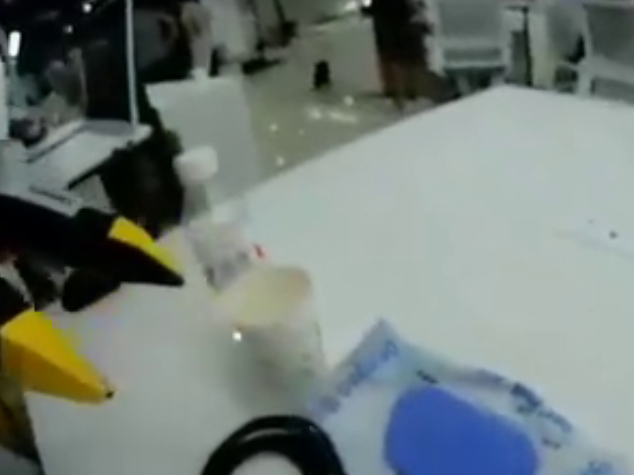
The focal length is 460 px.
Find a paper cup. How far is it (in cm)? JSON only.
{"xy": [269, 301], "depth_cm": 32.8}
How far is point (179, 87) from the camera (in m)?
2.070
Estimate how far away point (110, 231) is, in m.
0.206
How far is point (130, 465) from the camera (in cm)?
31.8
